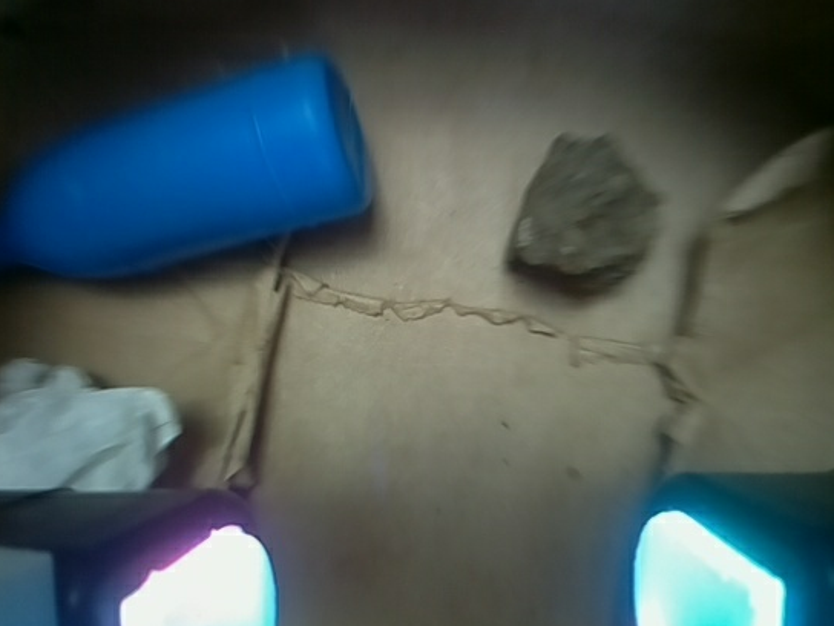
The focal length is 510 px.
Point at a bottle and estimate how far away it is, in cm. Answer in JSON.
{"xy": [258, 155], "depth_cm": 9.4}
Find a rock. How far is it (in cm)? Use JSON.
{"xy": [584, 230], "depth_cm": 11.2}
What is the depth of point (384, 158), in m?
0.127
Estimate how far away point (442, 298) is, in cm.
12.8
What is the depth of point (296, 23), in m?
0.126
